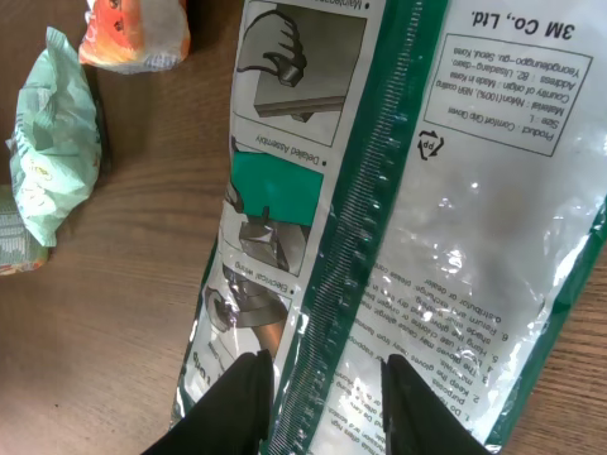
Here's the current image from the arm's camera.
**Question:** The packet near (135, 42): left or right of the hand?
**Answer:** Easy: left.

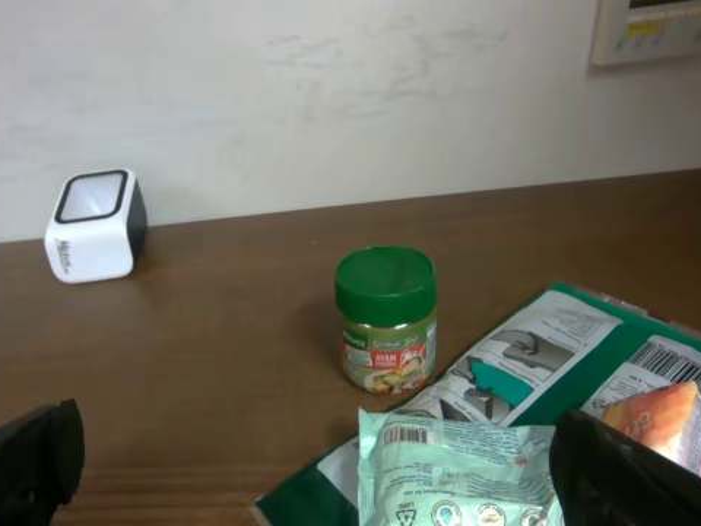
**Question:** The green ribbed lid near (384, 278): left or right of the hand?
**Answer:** Easy: right.

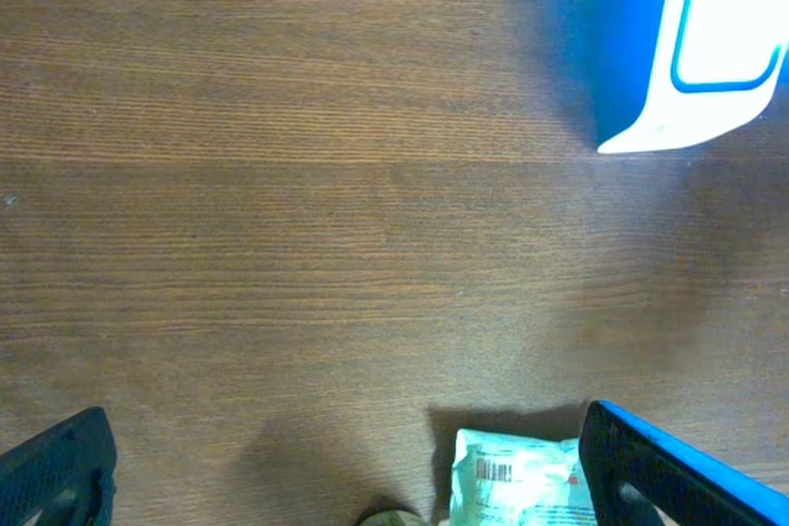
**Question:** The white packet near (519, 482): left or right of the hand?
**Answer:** Easy: right.

